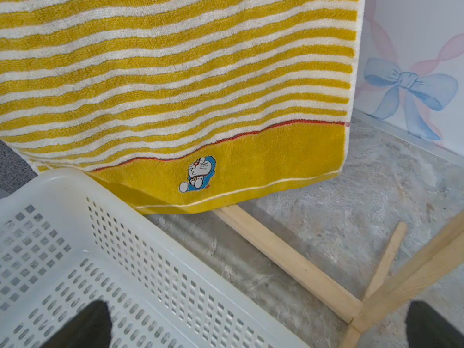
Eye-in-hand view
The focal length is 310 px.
Question: Moving the white basket at (53, 177) toward the yellow-and-white striped towel at (126, 6): is that a move to the left or to the right in this view?
Answer: right

Question: In the image, does the white basket at (53, 177) appear up or down from the yellow-and-white striped towel at (126, 6)?
Answer: down

Question: Would the fingertips stop short of the white basket at (53, 177) with the gripper advancing 400 millimetres? Yes or no?
Answer: No.

